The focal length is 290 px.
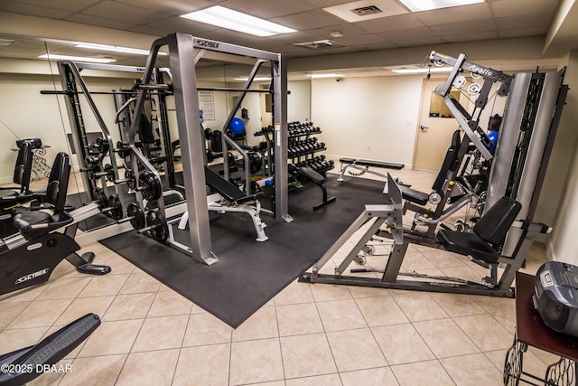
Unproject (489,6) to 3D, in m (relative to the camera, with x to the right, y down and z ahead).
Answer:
(1.91, -1.77, 2.75)

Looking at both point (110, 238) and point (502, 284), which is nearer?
point (502, 284)

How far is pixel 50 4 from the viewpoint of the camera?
2.78m

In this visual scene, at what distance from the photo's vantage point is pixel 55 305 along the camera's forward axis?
232 cm

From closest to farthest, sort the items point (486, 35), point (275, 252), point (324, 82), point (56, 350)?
point (56, 350) → point (275, 252) → point (486, 35) → point (324, 82)

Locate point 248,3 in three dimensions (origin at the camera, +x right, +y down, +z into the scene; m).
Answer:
(-0.38, -1.78, 2.71)

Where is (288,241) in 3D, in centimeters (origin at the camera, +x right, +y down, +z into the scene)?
(-1, 57, 337)

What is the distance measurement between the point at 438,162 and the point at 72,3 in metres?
6.78

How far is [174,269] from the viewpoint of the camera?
9.16 feet

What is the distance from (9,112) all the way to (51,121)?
41 centimetres

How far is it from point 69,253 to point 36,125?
180 cm

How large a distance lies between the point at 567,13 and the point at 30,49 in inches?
192

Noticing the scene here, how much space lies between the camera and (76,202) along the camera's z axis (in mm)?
3801

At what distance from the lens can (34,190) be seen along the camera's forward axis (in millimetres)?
3412

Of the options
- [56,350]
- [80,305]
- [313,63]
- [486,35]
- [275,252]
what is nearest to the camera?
[56,350]

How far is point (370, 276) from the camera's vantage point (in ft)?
8.91

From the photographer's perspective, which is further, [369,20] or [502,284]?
[369,20]

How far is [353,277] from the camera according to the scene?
103 inches

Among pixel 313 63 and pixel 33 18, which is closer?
pixel 33 18

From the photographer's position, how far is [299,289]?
2.51 meters

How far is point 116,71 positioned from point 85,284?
2.84 metres

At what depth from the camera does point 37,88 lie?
329cm

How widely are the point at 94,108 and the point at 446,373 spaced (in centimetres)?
386
